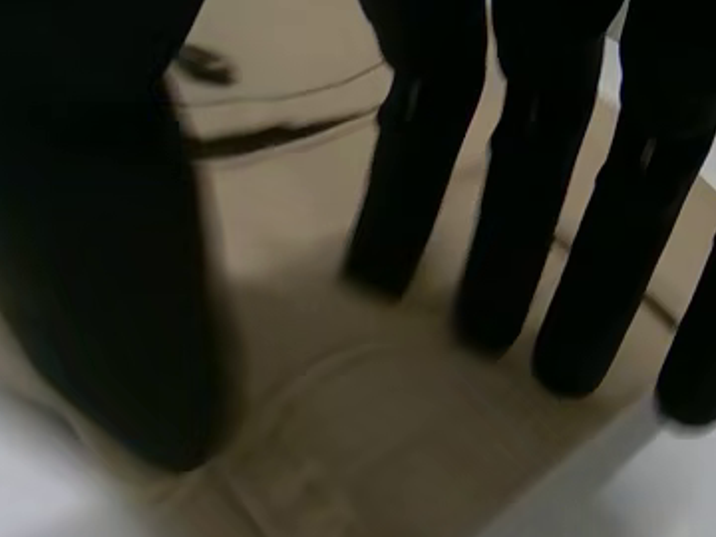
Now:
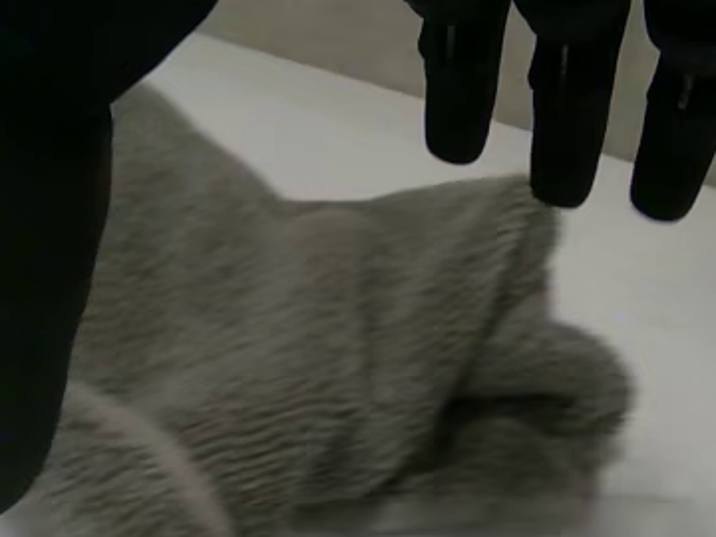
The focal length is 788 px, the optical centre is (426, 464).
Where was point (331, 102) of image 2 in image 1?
out of view
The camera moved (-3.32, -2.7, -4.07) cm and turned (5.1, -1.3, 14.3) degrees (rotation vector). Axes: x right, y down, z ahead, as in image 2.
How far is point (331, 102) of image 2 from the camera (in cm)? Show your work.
Same point in image 1: out of view, so can't triangulate
Estimated depth ≈ 68.5 cm
